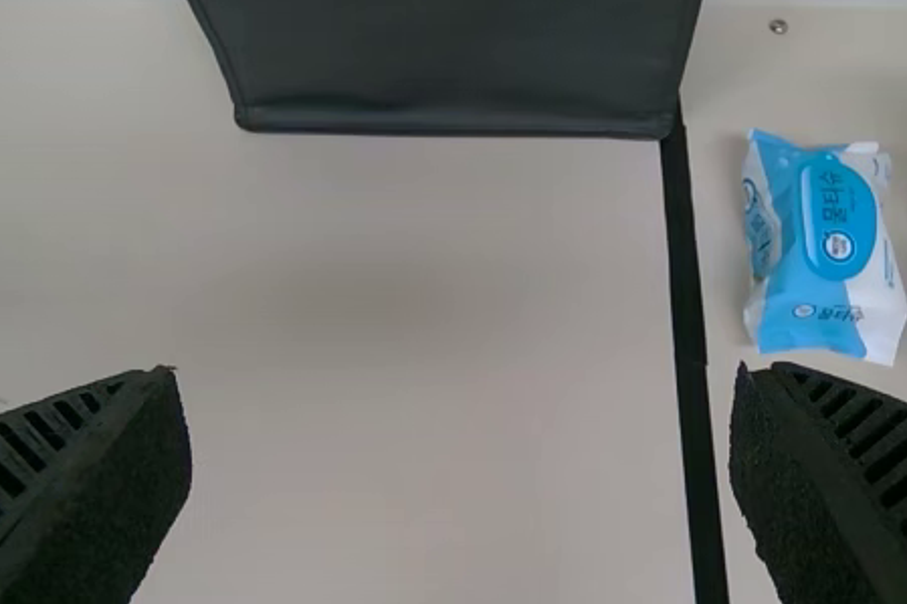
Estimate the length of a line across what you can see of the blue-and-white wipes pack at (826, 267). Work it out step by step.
Physical size: about 12.1 cm
Opposite edges: (826, 148), (826, 348)
Apparent size = 348 - 148 = 200 px
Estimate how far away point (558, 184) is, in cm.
52.6
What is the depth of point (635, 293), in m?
0.493
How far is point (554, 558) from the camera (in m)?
0.425
